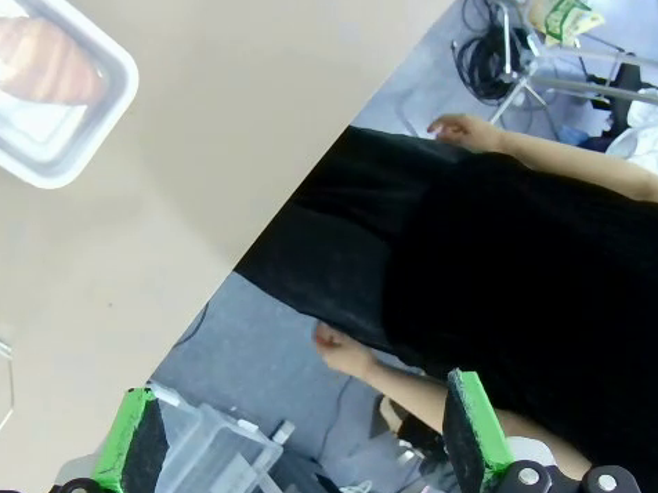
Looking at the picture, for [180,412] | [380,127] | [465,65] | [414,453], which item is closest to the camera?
[180,412]

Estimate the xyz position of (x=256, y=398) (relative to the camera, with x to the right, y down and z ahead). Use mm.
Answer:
(-278, 589, 1877)

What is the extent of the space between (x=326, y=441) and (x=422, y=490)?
1.00 meters

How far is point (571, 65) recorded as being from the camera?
2534mm

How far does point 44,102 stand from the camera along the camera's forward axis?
1.207 feet

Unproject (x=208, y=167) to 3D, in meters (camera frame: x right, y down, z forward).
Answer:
(-0.126, -0.084, 0.515)

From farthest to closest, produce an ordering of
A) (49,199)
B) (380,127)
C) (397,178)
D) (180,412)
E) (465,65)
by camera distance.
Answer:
(465,65)
(380,127)
(180,412)
(397,178)
(49,199)

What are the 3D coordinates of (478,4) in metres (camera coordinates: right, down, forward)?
(0.661, -1.053, 1.955)

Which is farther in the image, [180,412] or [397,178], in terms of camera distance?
[180,412]

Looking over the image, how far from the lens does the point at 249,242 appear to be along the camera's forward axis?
57.7cm

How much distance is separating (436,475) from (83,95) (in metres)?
2.91

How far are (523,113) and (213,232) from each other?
2.21 m

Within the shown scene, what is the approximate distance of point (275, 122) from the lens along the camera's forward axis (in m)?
0.55

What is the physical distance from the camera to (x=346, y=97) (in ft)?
1.96

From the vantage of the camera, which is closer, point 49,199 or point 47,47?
point 47,47

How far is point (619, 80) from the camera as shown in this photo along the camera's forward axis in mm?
2238

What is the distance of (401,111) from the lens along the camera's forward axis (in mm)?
1856

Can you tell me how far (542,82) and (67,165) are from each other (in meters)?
2.38

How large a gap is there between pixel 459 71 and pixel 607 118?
1.26m

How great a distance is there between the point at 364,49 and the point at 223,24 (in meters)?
0.19

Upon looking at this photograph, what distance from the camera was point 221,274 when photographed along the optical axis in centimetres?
56.4

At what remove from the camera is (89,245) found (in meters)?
0.46

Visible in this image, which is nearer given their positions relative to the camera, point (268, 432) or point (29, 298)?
point (29, 298)
